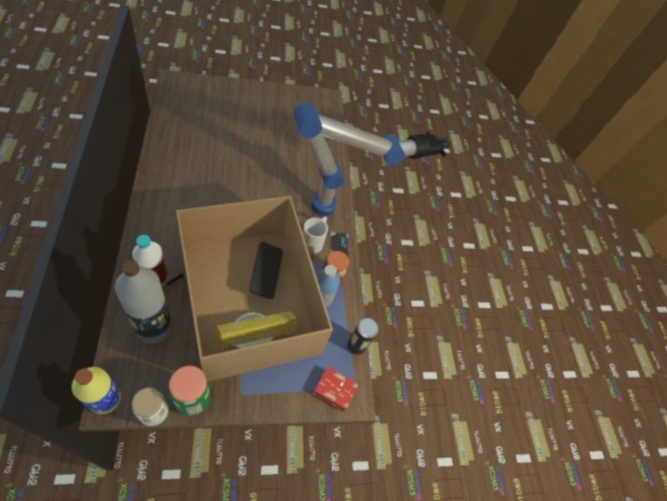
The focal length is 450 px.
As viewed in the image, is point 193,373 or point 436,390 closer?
point 193,373

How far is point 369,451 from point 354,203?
3.878ft

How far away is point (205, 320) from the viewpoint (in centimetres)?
117.8

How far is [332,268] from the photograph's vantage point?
1.143m

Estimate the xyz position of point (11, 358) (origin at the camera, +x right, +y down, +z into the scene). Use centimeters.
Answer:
(-60.4, 20.3, 84.7)

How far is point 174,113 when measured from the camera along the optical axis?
1551 mm

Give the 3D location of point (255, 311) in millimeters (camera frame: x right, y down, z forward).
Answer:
(-211, 166, 1216)

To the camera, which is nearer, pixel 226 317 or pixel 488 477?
pixel 226 317

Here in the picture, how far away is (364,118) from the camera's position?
2.678 metres

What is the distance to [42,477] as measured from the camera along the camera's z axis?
1469 mm

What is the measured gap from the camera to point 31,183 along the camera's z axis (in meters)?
2.040

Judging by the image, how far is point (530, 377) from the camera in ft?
6.483

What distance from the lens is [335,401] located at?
43.35 inches

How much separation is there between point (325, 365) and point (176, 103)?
1048 millimetres

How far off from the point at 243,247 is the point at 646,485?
6.149 ft

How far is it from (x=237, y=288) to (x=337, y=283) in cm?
28.5

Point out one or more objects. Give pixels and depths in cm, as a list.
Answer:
- box (336, 389): 111.8 cm
- can (362, 336): 110.0 cm
- phone (266, 270): 123.2 cm
- card (339, 242): 138.9 cm

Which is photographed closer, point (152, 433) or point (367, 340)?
point (367, 340)
